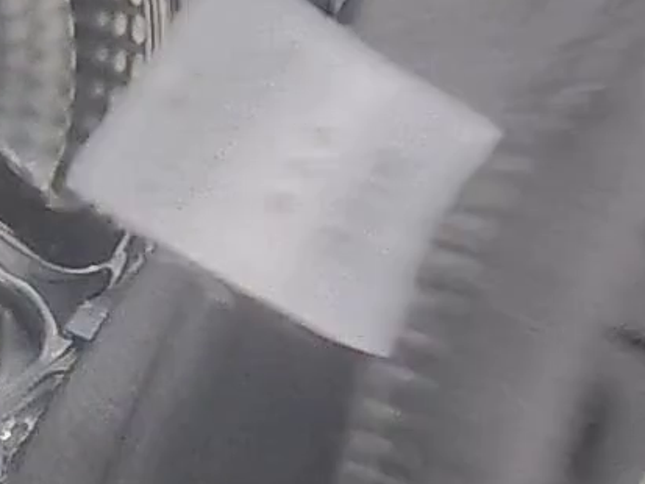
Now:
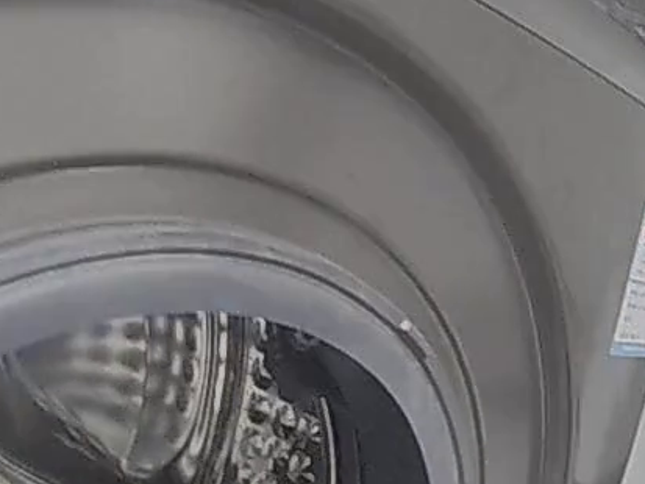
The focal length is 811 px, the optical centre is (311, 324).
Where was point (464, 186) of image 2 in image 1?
out of view
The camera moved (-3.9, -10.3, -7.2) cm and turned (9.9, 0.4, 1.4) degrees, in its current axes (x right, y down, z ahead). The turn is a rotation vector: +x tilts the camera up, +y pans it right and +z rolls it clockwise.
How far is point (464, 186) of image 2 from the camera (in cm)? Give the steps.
Same point in image 1: out of view, so can't triangulate
Depth ≈ 28.8 cm
